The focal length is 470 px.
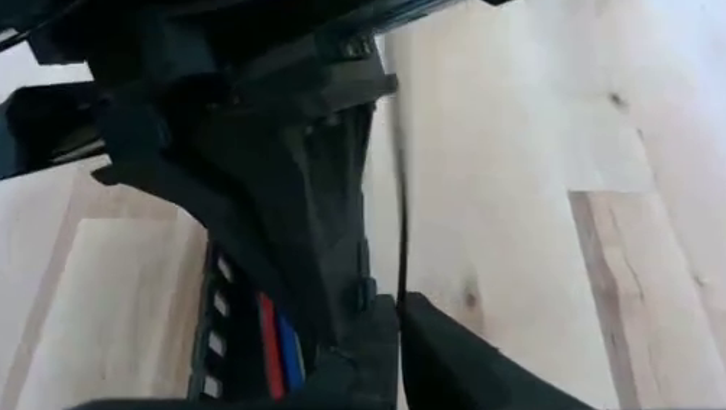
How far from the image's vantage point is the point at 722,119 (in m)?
0.247

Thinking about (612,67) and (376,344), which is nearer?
(376,344)

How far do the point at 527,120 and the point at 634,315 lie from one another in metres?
0.106

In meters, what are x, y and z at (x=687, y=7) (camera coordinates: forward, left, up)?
(0.294, -0.199, 0.120)

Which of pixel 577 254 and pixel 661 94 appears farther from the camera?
pixel 661 94

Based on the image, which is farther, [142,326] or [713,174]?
[713,174]

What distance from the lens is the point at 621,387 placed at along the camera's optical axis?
0.566ft

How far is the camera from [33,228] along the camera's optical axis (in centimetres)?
20.4

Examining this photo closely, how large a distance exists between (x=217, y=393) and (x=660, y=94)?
0.863 ft

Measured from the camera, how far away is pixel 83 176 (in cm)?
21.9

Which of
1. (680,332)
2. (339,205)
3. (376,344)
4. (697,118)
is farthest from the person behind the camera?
(697,118)

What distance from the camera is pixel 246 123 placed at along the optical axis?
11.8 cm

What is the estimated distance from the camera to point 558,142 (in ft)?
0.775

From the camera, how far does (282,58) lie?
0.368 feet

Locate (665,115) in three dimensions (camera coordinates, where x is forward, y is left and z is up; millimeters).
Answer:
(248, -158, 47)

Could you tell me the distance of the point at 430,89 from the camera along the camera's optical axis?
25.4 centimetres

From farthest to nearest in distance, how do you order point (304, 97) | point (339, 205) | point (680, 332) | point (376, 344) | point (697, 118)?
point (697, 118) > point (680, 332) > point (339, 205) > point (304, 97) > point (376, 344)

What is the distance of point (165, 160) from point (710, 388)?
20.6 centimetres

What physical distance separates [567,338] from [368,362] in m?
0.142

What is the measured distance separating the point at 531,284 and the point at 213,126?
14.2 cm

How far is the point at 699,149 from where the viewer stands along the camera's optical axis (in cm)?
23.6

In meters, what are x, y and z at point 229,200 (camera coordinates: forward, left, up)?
(0.136, 0.039, 0.001)

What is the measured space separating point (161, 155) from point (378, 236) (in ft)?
0.337
